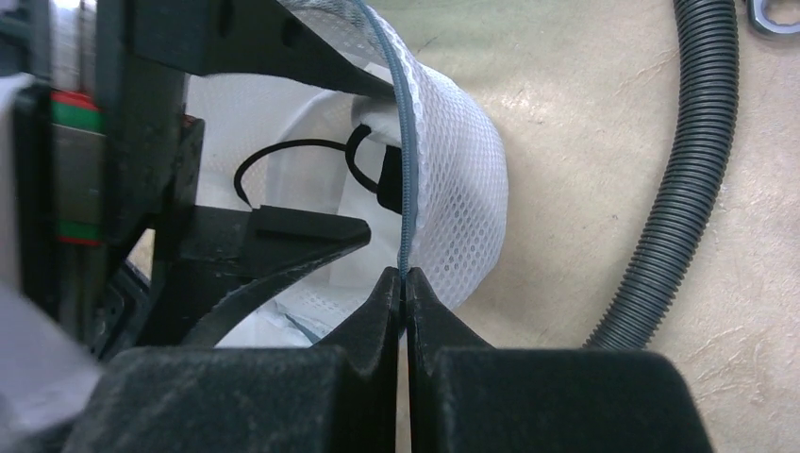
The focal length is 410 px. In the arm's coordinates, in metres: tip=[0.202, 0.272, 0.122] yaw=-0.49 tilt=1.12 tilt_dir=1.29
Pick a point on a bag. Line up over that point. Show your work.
Bag: at (425, 244)
Spot straight below the gripper: (477, 289)
Offset right in the picture ~ 0.005 m (measured parallel to the ground, though from here the point appears left of the landing spot)
Offset up in the picture ~ 0.013 m
Picture right, in the arm's axes = (cos(yaw), sin(yaw)) = (cos(-0.49), sin(-0.49)) = (0.882, -0.471)
Picture up, in the arm's axes = (-sin(yaw), cos(yaw)) = (0.471, 0.882)
Move = offset right * picture right + offset up * picture up = 0.005 * (0.882, -0.471) + 0.013 * (0.471, 0.882) = (0.011, 0.009) m
New position = tip + move = (0.202, 0.272) + (0.011, 0.009) = (0.213, 0.281) m
Distance to move = sqrt(0.011**2 + 0.009**2) = 0.014 m
Lined up already (within 0.02 m)? 0.014 < 0.02, so yes
